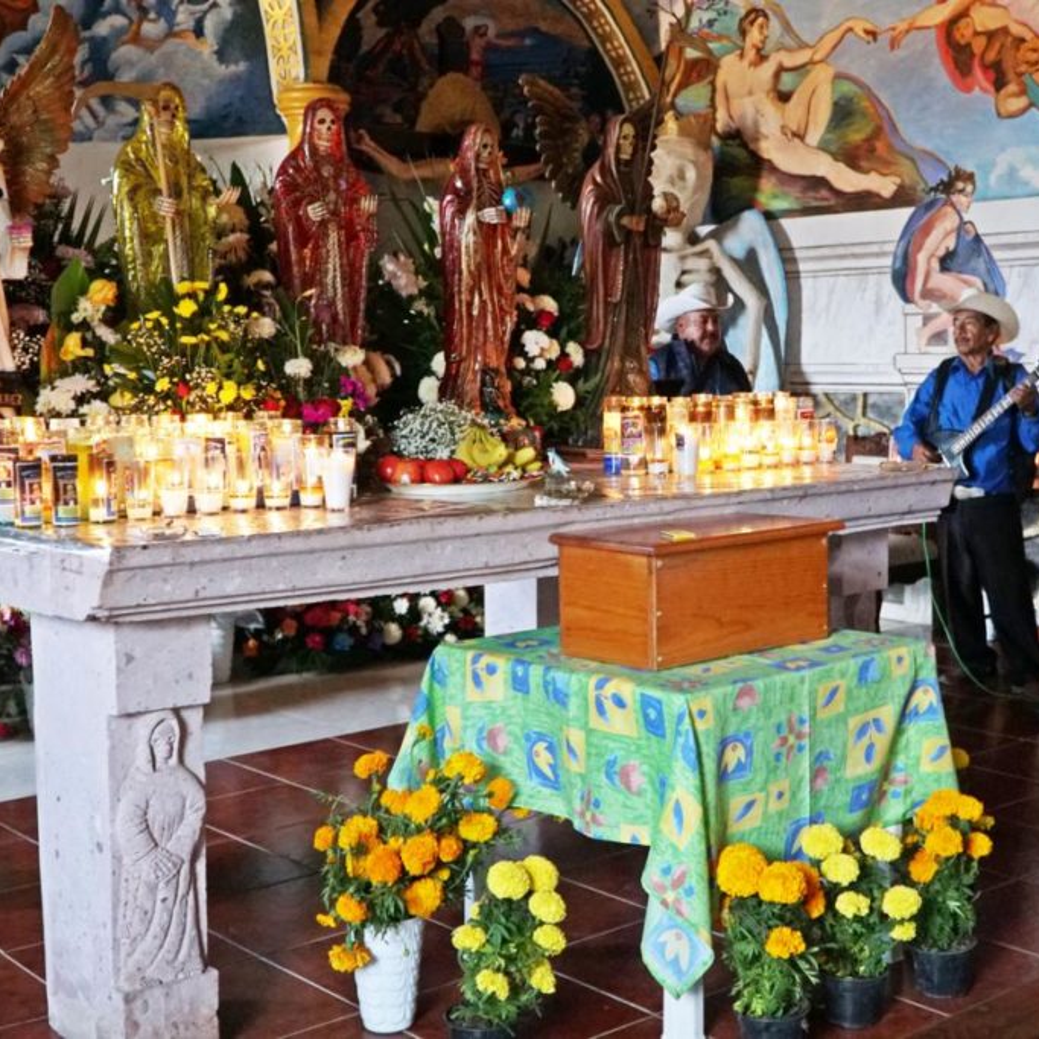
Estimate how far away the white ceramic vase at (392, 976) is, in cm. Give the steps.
Opposite edges: (391, 925), (380, 1035)
True span ≈ 26.6 cm
Apparent span = √((391 - 380)² + (1035 - 925)²) = 111 px
Focal length ≈ 1680 px
Depth = focal length × true span / apparent span = 1680 × 26.6 / 111 = 402.6 cm
